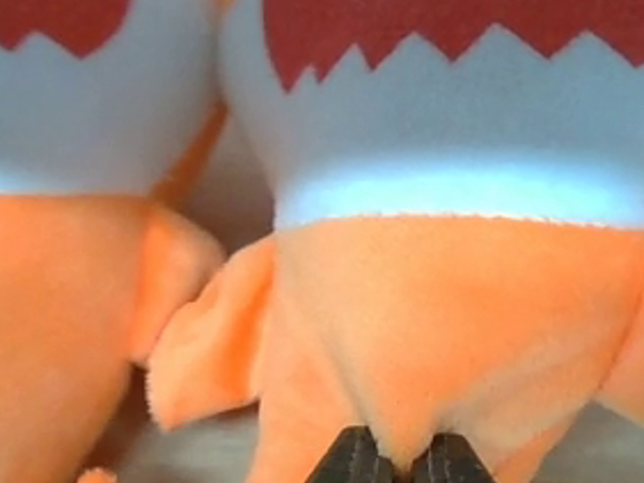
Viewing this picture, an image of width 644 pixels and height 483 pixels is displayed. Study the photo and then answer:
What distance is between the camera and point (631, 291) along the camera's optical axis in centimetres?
14.3

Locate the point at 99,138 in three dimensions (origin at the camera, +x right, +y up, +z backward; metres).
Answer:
(-0.043, 0.020, -0.182)

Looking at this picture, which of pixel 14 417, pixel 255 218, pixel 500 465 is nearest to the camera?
pixel 500 465

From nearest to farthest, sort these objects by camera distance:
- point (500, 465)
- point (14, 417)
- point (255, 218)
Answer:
1. point (500, 465)
2. point (14, 417)
3. point (255, 218)

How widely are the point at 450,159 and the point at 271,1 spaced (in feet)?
0.147

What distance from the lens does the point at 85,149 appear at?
181 mm

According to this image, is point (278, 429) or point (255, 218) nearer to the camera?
point (278, 429)

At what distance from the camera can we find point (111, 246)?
184mm

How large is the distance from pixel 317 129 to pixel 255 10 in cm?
2.8

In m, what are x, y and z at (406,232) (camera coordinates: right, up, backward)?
(0.014, 0.001, -0.146)

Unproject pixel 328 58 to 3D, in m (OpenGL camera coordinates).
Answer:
(0.001, 0.030, -0.153)

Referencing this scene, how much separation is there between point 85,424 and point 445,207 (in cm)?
8.7

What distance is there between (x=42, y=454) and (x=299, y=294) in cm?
6.3

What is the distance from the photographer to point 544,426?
142 mm

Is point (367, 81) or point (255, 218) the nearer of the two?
point (367, 81)

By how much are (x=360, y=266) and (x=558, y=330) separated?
0.033m

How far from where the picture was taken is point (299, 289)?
15.3 centimetres

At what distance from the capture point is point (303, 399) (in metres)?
0.147

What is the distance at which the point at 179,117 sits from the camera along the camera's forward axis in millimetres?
194

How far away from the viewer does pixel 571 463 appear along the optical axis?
0.190 m

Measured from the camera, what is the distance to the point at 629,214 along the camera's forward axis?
0.471 feet

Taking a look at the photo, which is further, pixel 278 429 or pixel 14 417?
pixel 14 417

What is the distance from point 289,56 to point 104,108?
44 millimetres
